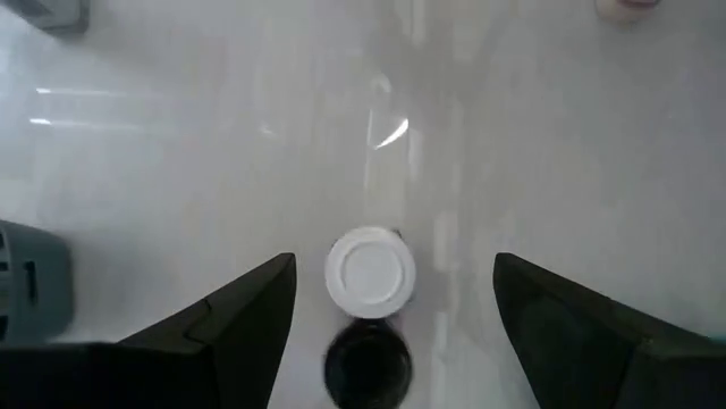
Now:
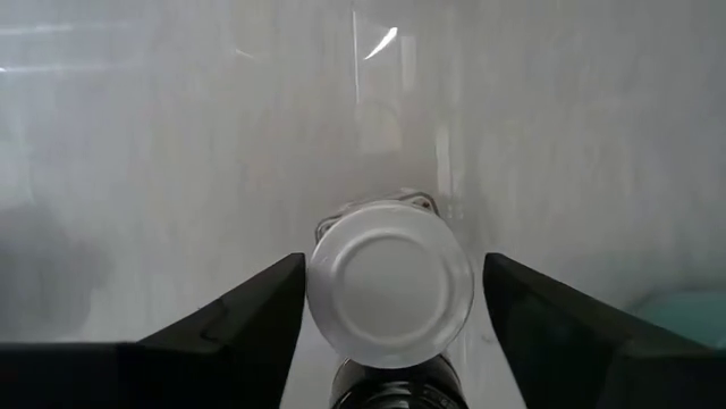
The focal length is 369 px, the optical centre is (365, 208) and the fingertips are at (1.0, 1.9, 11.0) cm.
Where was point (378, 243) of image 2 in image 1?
[363, 248]
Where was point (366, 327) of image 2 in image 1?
[356, 291]
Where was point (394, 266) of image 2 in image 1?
[372, 261]
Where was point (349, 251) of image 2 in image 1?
[349, 252]
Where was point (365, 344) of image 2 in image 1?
[355, 300]
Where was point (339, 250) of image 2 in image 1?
[343, 250]
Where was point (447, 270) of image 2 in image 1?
[402, 265]
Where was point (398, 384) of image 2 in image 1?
[372, 331]
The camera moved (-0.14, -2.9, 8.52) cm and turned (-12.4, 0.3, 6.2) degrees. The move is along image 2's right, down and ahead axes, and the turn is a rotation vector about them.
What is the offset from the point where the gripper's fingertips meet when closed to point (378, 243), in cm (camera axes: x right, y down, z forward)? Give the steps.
Same point in image 1: (363, 248)
Lens distortion: small
Without the rotation = (363, 248) rotated by (12.4, -0.3, -6.2) degrees = (361, 168)
Shift in y = 168 - 243 = -75 px
Pixels from centre = 168 - 208 = -40 px
Depth = (focal length * move down - pixels from centre * move ahead) / shift = (369 * (-2.9) - (-40) * 8.52) / (-75) = (-1070.1 - (-340.8)) / (-75) = -729.3 / (-75) = 9.7 cm
Right of the camera = (x - centre x) * depth / focal length = (378 - 365) * 9.7 / 369 = 0.3 cm
Down from the camera = (y - centre y) * depth / focal length = (243 - 208) * 9.7 / 369 = 0.9 cm
Offset = (right, down, depth) - fingertips = (0.3, 0.9, 9.7) - (1.0, 1.9, 11.0) = (-0.7, -1.0, -1.3) cm
Is that point where the fingertips would close? maybe
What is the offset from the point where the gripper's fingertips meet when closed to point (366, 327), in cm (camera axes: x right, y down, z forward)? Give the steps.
Same point in image 1: (356, 291)
Lens distortion: small
Without the rotation = (356, 291) rotated by (12.4, -0.3, -6.2) degrees = (359, 211)
Shift in y = 211 - 327 = -116 px
Pixels from centre = 211 - 208 = 3 px
Depth = (focal length * move down - pixels from centre * move ahead) / shift = (369 * (-2.9) - 3 * 8.52) / (-116) = (-1070.1 - 25.56) / (-116) = -1095.66 / (-116) = 9.4 cm
Right of the camera = (x - centre x) * depth / focal length = (366 - 365) * 9.4 / 369 = 0.0 cm
Down from the camera = (y - centre y) * depth / focal length = (327 - 208) * 9.4 / 369 = 3.0 cm
Offset = (right, down, depth) - fingertips = (0.0, 3.0, 9.4) - (1.0, 1.9, 11.0) = (-1.0, 1.1, -1.6) cm
Is that point where the fingertips would close? yes
